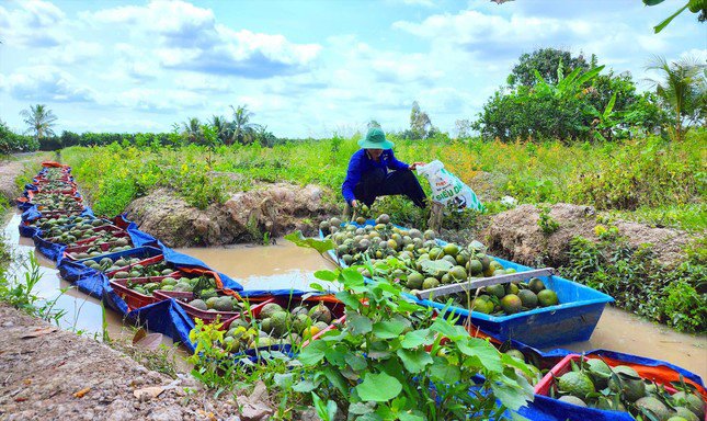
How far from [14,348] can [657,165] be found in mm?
8194

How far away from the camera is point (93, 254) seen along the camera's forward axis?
5613 mm

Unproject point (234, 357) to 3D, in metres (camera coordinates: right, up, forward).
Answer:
(-0.63, -0.77, 2.53)

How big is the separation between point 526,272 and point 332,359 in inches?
106

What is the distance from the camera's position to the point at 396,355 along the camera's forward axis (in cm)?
177

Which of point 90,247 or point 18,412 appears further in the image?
point 90,247

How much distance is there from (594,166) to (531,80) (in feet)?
58.2

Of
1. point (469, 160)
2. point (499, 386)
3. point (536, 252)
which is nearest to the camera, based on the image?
point (499, 386)

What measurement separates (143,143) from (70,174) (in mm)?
2482

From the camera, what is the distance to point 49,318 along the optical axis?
3.70 meters

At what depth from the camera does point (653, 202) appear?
7051 millimetres

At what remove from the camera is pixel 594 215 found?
573cm

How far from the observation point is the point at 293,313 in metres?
3.40

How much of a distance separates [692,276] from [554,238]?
4.85 feet

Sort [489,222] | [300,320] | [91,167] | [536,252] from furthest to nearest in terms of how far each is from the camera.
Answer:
[91,167] > [489,222] > [536,252] > [300,320]

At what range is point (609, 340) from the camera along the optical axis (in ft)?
13.7

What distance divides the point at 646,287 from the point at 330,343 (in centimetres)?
416

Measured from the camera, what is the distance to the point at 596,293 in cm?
381

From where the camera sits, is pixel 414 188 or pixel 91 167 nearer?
pixel 414 188

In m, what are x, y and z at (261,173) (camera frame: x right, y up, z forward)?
(-1.93, 0.77, 10.09)

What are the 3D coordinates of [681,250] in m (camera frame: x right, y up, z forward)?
(3.26, -0.40, 4.79)

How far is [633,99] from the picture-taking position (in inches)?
733

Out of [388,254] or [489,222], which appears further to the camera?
[489,222]
